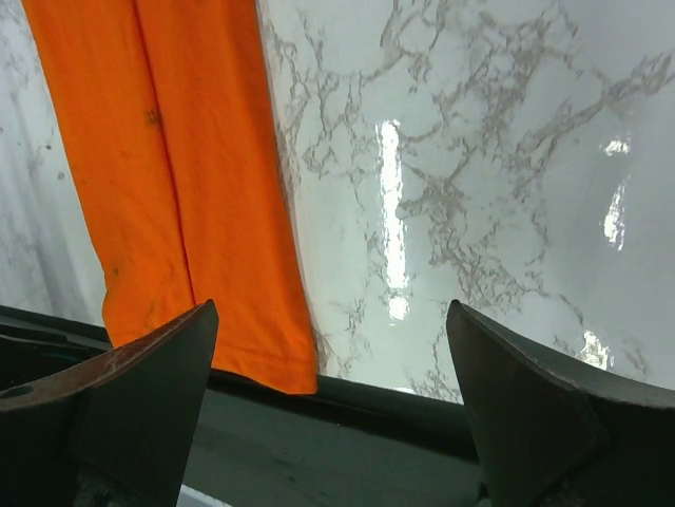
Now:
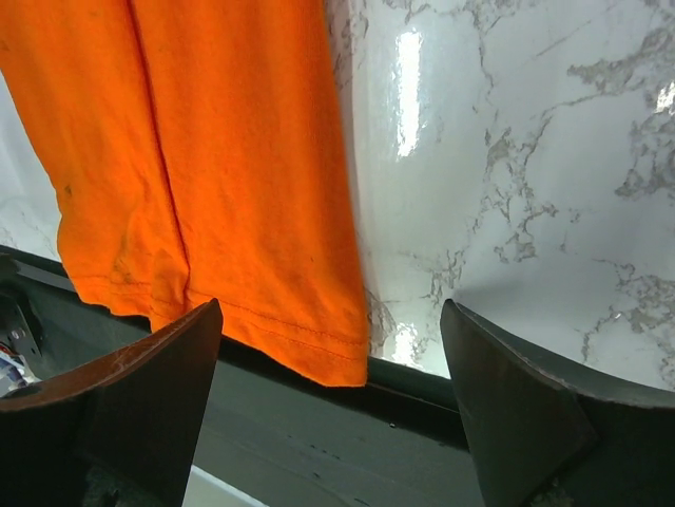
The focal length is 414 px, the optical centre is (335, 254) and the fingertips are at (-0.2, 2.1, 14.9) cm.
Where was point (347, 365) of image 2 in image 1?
[302, 379]
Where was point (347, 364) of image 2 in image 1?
[302, 378]
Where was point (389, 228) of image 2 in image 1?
[322, 288]
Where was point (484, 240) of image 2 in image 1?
[372, 292]
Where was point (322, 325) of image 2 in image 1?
[285, 353]
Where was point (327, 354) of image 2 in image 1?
[289, 372]
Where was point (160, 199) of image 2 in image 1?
[181, 276]
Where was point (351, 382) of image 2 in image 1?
[305, 391]
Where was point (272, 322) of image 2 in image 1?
[254, 355]
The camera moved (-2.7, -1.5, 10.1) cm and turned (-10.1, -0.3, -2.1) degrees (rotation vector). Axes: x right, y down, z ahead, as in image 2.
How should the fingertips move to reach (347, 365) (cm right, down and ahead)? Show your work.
Match in image 1: (302, 379)
Lens distortion: small
Without the rotation = (302, 379) rotated by (10.1, 0.3, 2.1) degrees = (302, 301)
Disparity in y = 301 − 365 = -64 px
Pixels from centre = 301 − 254 = 47 px
Depth = (focal length × move down − pixels from centre × move ahead) / disparity = (414 × (-1.5) − 47 × 10.1) / (-64) = (-621 − 474.7) / (-64) = -1095.7 / (-64) = 17.1 cm
Right of the camera = (x − centre x) × depth / focal length = (347 − 335) × 17.1 / 414 = 0.5 cm
Down from the camera = (y − centre y) × depth / focal length = (365 − 254) × 17.1 / 414 = 4.6 cm
Offset = (right, down, depth) − fingertips = (0.5, 4.6, 17.1) − (-0.2, 2.1, 14.9) = (0.7, 2.5, 2.2) cm
Between the fingers? no
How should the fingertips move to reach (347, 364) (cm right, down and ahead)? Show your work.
Match in image 1: (302, 378)
Lens distortion: small
Without the rotation = (302, 378) rotated by (10.1, 0.3, 2.1) degrees = (302, 301)
Disparity in y = 301 − 364 = -63 px
Pixels from centre = 301 − 254 = 47 px
Depth = (focal length × move down − pixels from centre × move ahead) / disparity = (414 × (-1.5) − 47 × 10.1) / (-63) = (-621 − 474.7) / (-63) = -1095.7 / (-63) = 17.4 cm
Right of the camera = (x − centre x) × depth / focal length = (347 − 335) × 17.4 / 414 = 0.5 cm
Down from the camera = (y − centre y) × depth / focal length = (364 − 254) × 17.4 / 414 = 4.6 cm
Offset = (right, down, depth) − fingertips = (0.5, 4.6, 17.4) − (-0.2, 2.1, 14.9) = (0.7, 2.5, 2.5) cm
Between the fingers? no
